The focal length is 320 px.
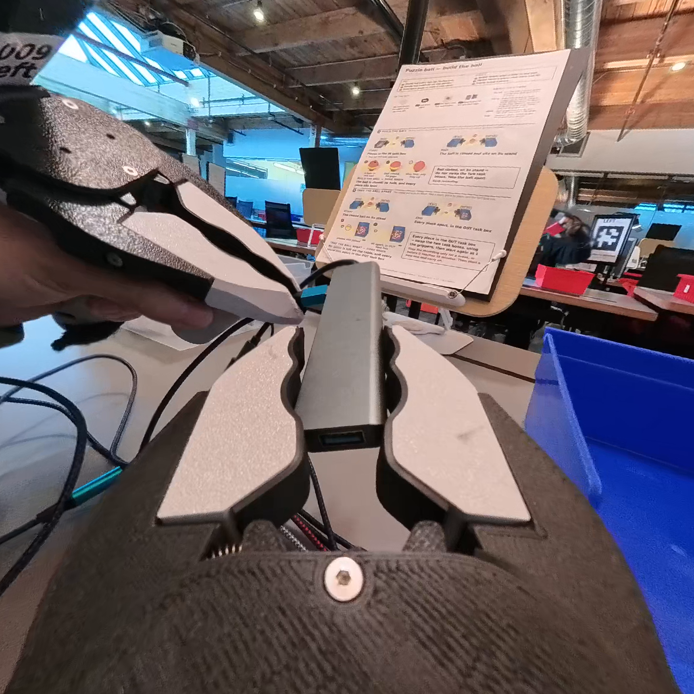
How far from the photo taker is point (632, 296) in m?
1.849

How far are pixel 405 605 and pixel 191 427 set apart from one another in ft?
0.199

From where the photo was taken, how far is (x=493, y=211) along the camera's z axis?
0.478 m

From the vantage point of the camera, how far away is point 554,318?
1.588m

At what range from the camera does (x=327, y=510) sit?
20.8 cm

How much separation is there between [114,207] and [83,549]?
13.4 centimetres

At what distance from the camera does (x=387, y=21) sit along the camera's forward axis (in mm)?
3675

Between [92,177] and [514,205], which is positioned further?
[514,205]

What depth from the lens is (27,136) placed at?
0.123 m

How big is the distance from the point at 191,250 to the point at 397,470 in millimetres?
133

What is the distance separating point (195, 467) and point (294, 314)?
119mm

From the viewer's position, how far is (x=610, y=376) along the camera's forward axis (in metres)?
0.325

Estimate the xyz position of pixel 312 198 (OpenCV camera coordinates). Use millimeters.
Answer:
(-234, -977, 2155)

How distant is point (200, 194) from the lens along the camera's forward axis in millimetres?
177

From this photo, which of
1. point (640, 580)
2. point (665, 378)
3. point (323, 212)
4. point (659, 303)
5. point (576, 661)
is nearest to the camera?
point (576, 661)

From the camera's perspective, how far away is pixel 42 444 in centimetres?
22.3

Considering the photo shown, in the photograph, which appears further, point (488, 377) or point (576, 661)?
point (488, 377)

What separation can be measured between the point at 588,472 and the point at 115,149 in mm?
238

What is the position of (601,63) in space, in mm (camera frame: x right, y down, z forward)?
(3077, -3425, 4040)

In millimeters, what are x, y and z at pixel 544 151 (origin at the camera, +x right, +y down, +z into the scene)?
(280, -279, 472)

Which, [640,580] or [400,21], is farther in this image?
[400,21]

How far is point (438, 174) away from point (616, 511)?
0.492m

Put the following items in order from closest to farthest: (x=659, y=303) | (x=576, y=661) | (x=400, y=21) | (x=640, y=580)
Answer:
(x=576, y=661) → (x=640, y=580) → (x=659, y=303) → (x=400, y=21)
